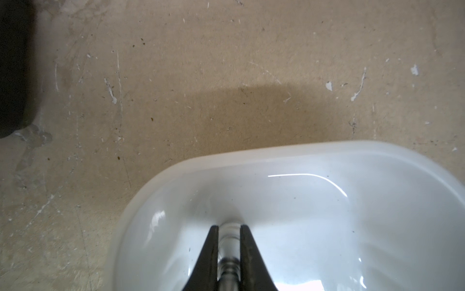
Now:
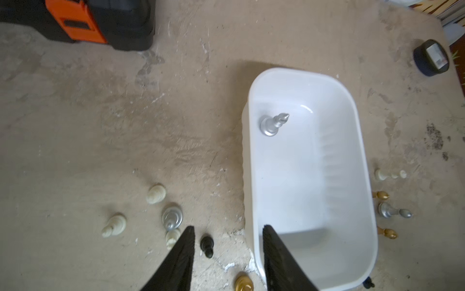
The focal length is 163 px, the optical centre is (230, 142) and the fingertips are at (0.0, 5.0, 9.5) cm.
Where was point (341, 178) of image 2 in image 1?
out of view
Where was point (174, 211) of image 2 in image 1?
out of view
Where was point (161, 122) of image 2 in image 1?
[50, 247]
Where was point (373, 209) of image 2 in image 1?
out of view
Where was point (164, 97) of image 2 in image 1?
[53, 201]
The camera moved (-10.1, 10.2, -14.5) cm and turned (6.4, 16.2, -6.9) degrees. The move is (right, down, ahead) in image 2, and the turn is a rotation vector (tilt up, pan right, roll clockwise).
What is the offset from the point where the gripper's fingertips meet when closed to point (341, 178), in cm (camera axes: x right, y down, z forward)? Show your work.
Match in image 1: out of view, so can't triangulate
Depth by eye ~ 24.3 cm
Right of the camera ~ 16.6 cm
Down from the camera ~ 4.9 cm
Offset = (right, down, depth) - fingertips = (16.6, 4.9, 24.3) - (0.0, 5.0, 9.5) = (16.6, -0.1, 14.8) cm
Between the fingers? no
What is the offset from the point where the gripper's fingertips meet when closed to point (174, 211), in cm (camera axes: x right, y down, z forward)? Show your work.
Match in image 1: out of view, so can't triangulate
Depth by eye ~ 20.2 cm
Right of the camera ~ -6.9 cm
Down from the camera ~ 8.0 cm
Offset = (right, down, depth) - fingertips = (-6.9, 8.0, 20.2) - (0.0, 5.0, 9.5) = (-6.9, 3.0, 10.7) cm
Between the fingers? no
